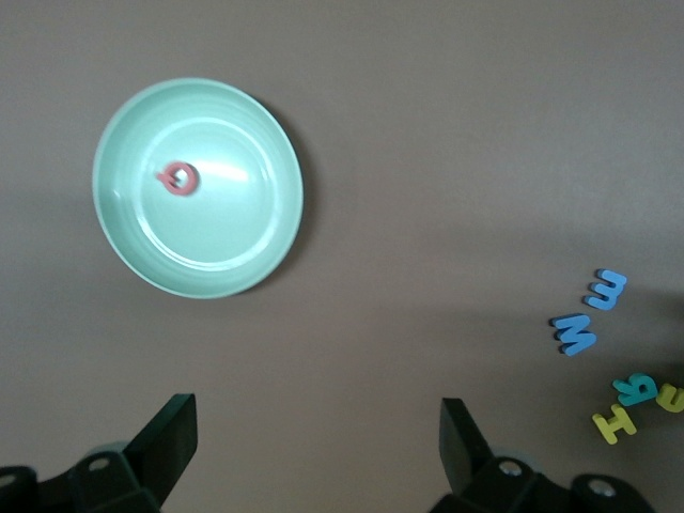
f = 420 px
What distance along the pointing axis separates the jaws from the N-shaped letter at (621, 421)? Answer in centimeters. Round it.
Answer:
Estimated 23 cm.
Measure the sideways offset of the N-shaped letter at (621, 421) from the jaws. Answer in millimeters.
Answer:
For the N-shaped letter at (621, 421): 281 mm to the right.
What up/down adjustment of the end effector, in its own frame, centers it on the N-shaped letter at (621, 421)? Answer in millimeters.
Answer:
For the arm to point straight at the N-shaped letter at (621, 421), its up/down shift in the gripper's frame is 116 mm down.
